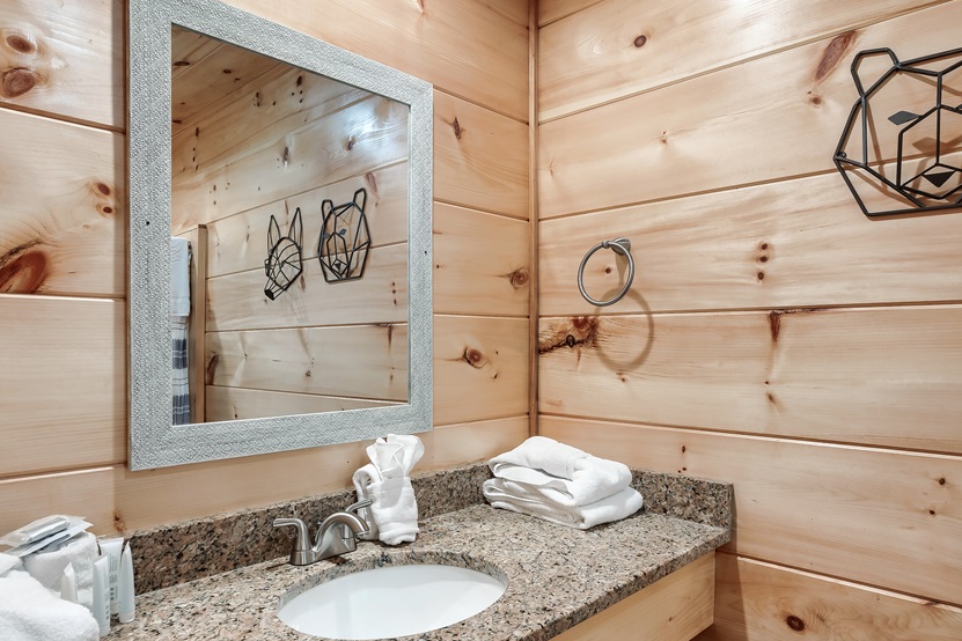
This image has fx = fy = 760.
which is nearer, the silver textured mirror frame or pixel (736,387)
the silver textured mirror frame
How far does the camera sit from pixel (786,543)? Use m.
1.37 meters
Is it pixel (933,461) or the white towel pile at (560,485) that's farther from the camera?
the white towel pile at (560,485)
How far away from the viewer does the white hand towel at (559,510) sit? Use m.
1.45 meters
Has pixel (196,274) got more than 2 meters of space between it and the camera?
no
